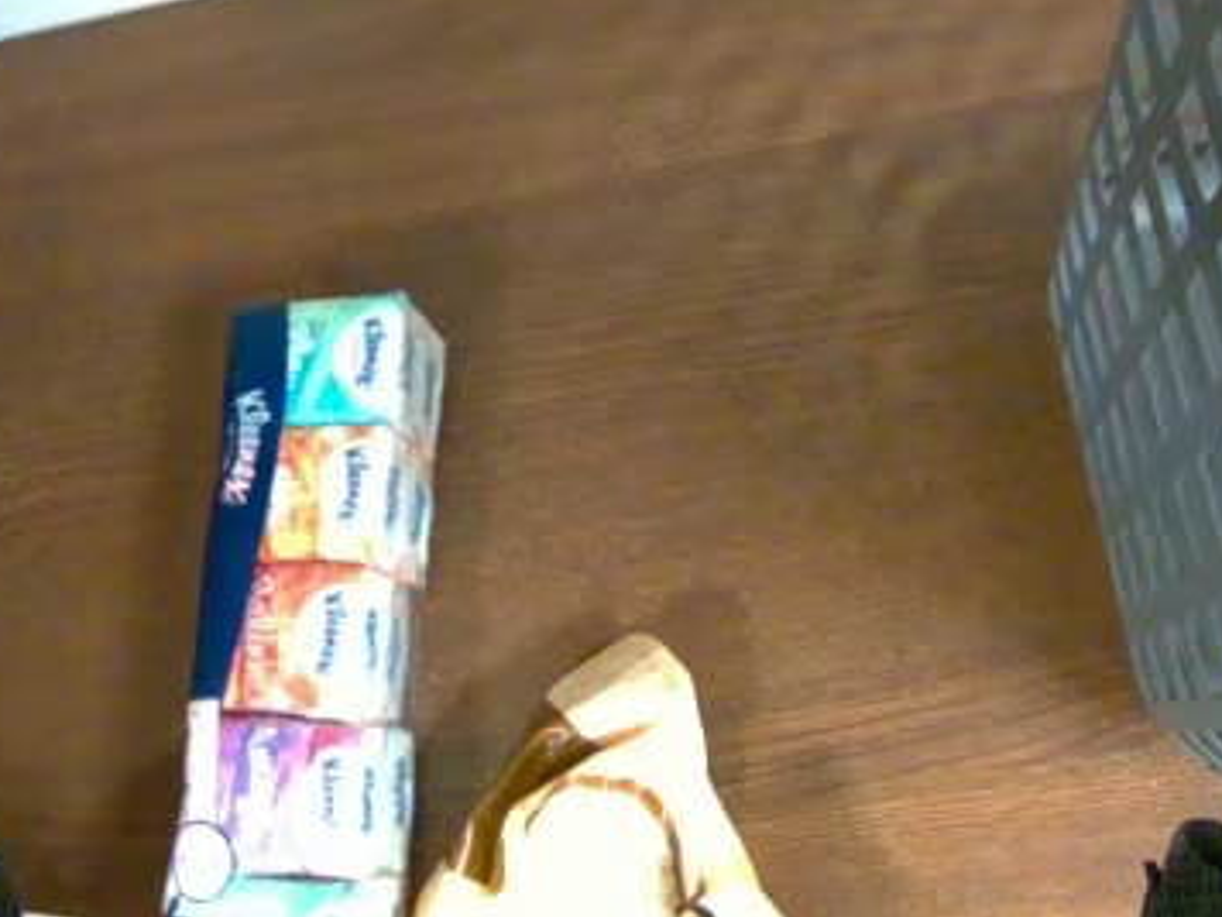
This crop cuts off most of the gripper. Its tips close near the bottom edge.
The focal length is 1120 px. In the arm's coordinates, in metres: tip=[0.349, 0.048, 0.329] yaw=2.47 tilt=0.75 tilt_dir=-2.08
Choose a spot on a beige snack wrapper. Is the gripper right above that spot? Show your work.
Beige snack wrapper: at (595, 908)
Spot straight below the gripper: (732, 837)
Offset right in the picture ≈ -0.046 m
Offset up in the picture ≈ -0.024 m
Picture right, in the arm's axes = (cos(yaw), sin(yaw)) = (cos(2.47), sin(2.47)) = (-0.783, 0.622)
Picture up, in the arm's axes = (-sin(yaw), cos(yaw)) = (-0.622, -0.783)
Move = offset right × picture right + offset up × picture up = -0.046 × (-0.783, 0.622) + (-0.024) × (-0.622, -0.783) = (0.051, -0.010) m
Goal = tip + move = (0.349, 0.048) + (0.051, -0.010) = (0.400, 0.038) m
Distance to move = √(0.051² + (-0.010)²) = 0.052 m
Lined up (within 0.02 m)? 0.052 ≥ 0.02, so no
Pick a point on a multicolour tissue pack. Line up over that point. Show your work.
Multicolour tissue pack: at (290, 839)
Spot straight below the gripper: (732, 837)
Offset right in the picture ≈ -0.148 m
Offset up in the picture ≈ -0.002 m
Picture right, in the arm's axes = (cos(yaw), sin(yaw)) = (cos(2.47), sin(2.47)) = (-0.783, 0.622)
Picture up, in the arm's axes = (-sin(yaw), cos(yaw)) = (-0.622, -0.783)
Move = offset right × picture right + offset up × picture up = -0.148 × (-0.783, 0.622) + (-0.002) × (-0.622, -0.783) = (0.117, -0.090) m
Goal = tip + move = (0.349, 0.048) + (0.117, -0.090) = (0.466, -0.042) m
Distance to move = √(0.117² + (-0.090)²) = 0.148 m
Already lined up (within 0.02 m)? 0.148 ≥ 0.02, so no
